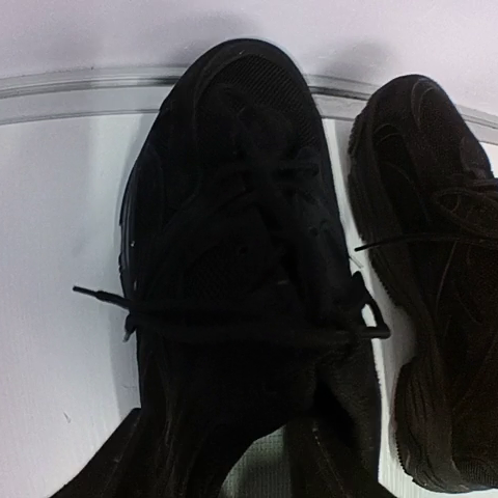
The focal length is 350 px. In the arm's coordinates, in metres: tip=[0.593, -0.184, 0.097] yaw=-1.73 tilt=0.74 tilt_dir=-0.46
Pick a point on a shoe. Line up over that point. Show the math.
Shoe: at (479, 284)
Where the gripper would land: (186, 381)
Error right in the picture ≈ 0.131 m
Error up in the picture ≈ 0.042 m
Picture right, in the arm's axes = (cos(yaw), sin(yaw)) = (cos(-1.73), sin(-1.73)) = (-0.159, -0.987)
Picture up, in the arm's axes = (-sin(yaw), cos(yaw)) = (0.987, -0.159)
Move = error right × picture right + error up × picture up = 0.131 × (-0.159, -0.987) + 0.042 × (0.987, -0.159) = (0.021, -0.136) m
New position = tip + move = (0.593, -0.184) + (0.021, -0.136) = (0.614, -0.320) m
Distance to move = √(0.021² + (-0.136)²) = 0.138 m
Lined up before moving (within 0.02 m)? 0.138 ≥ 0.02, so no
